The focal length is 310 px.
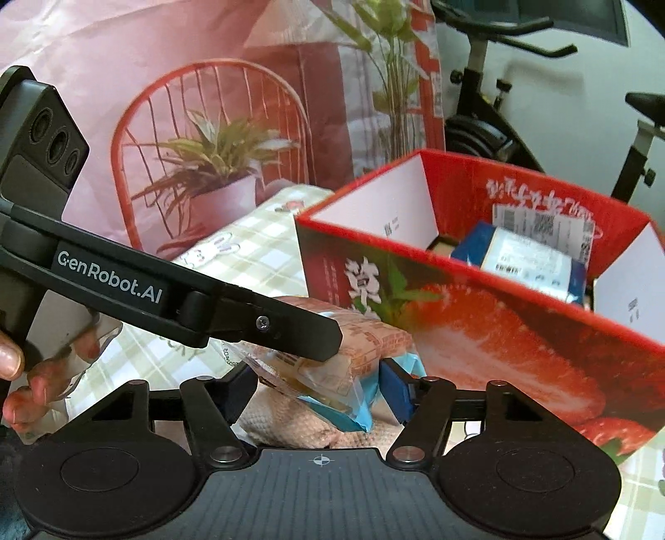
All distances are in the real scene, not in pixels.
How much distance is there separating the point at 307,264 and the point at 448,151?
3.175 feet

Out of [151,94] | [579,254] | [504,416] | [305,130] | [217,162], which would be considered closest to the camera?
[504,416]

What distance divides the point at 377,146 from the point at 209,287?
778 millimetres

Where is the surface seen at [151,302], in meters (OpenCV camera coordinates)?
(-0.044, 0.003, 0.074)

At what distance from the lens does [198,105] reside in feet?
1.484

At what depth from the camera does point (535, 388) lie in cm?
14.9

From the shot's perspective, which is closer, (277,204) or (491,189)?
(491,189)

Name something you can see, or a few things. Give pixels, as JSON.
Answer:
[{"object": "pink knitted cloth", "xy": [291, 428]}]

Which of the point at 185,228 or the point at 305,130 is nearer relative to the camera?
the point at 185,228

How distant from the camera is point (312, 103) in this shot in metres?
0.580

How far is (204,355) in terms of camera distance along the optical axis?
0.302 m

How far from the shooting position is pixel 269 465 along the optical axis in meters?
0.053

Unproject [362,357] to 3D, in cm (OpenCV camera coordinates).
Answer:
(1.8, 2.8, 12.5)

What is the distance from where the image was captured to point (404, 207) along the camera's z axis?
0.323m

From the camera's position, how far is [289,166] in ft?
2.059

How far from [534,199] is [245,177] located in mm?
506

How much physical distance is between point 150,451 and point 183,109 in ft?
1.834

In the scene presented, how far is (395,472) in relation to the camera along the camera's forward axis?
5.0cm
